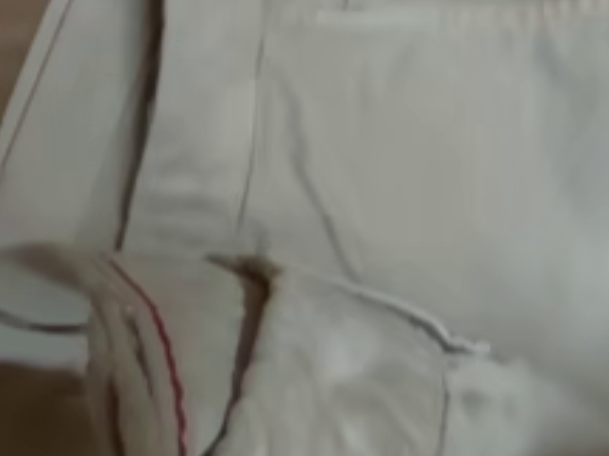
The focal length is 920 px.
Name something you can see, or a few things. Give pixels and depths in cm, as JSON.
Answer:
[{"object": "cream shorts", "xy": [607, 188], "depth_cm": 36.5}]

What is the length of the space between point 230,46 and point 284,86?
0.079 feet

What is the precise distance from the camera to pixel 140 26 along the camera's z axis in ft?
1.077

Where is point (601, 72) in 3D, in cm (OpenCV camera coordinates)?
(11.0, -5.8, 36.6)

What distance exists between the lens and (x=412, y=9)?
0.352 m

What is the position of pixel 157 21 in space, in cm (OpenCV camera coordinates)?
(-5.4, -7.4, 33.0)

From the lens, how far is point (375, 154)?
34.6 cm

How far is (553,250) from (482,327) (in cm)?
4.0

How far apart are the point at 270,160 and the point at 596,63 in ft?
0.427

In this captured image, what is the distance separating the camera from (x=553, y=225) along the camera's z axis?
14.20 inches

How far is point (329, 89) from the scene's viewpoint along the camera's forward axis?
1.124 ft

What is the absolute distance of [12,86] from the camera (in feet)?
1.085

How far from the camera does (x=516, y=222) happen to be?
35.8 cm

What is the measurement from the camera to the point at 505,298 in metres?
0.356
